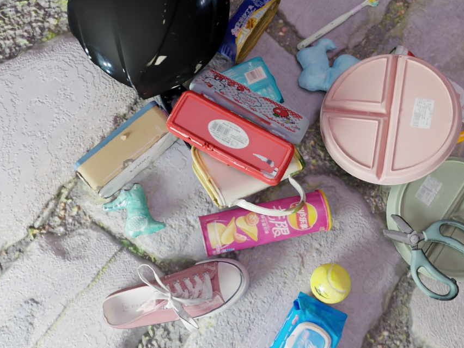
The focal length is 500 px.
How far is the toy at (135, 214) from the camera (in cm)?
82.9
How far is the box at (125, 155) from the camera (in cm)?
81.9
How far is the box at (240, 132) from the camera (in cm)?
79.5
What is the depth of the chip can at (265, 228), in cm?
82.3
